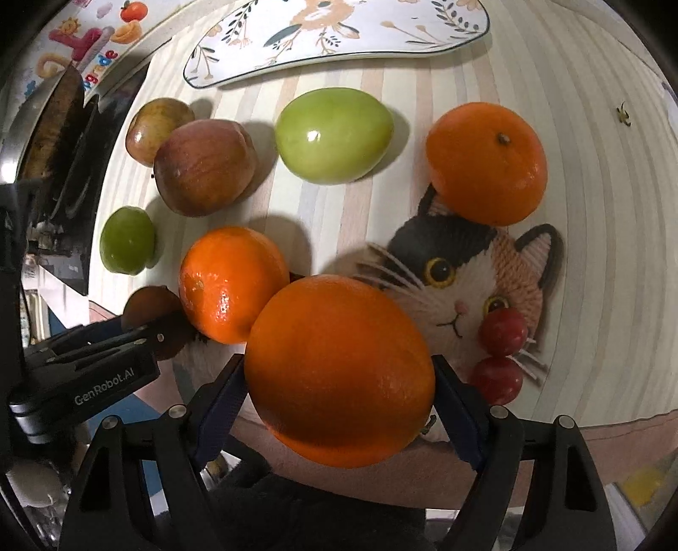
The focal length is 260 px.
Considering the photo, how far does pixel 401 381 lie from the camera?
8.2 centimetres

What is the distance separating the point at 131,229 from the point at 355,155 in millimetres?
183

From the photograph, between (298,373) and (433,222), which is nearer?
(298,373)

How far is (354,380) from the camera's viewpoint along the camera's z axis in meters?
0.08

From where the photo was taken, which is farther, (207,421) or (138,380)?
(138,380)

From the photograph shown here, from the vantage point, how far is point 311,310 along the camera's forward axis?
90 mm

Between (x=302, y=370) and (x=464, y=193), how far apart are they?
9.5 cm

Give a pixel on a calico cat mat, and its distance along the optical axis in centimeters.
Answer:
(475, 271), 12.7 centimeters

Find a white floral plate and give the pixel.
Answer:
(445, 29)

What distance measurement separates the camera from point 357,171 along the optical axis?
0.387 feet

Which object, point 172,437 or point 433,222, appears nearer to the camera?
point 172,437

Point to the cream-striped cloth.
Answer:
(593, 255)

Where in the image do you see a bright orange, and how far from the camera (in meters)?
(339, 369), 0.081 meters

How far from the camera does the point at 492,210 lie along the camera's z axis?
0.312ft

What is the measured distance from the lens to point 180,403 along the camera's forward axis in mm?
189

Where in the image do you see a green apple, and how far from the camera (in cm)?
(332, 135), 10.3 cm

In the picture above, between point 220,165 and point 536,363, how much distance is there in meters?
0.22

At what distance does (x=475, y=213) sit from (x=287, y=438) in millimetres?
123

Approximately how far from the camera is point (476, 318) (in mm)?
127

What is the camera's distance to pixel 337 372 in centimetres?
8.0

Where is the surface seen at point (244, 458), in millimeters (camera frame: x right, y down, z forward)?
(-75, 140, 171)

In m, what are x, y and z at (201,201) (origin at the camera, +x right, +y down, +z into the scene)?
(-0.079, -0.050, 0.132)
